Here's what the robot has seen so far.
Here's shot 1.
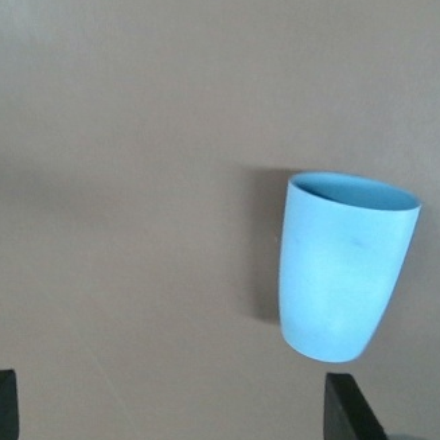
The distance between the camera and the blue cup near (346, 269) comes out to 312 mm.
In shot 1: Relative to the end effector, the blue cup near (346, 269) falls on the right.
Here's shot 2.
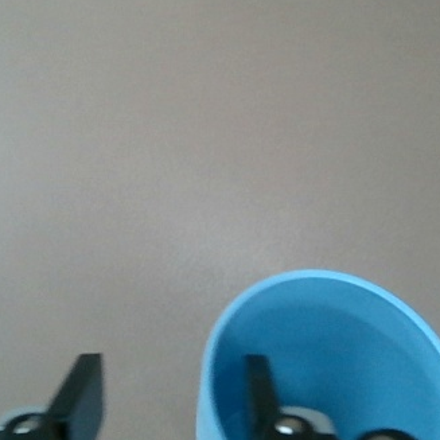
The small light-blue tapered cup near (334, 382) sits 196 mm from the camera.
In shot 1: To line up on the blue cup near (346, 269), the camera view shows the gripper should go up.
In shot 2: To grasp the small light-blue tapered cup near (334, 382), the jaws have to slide right.
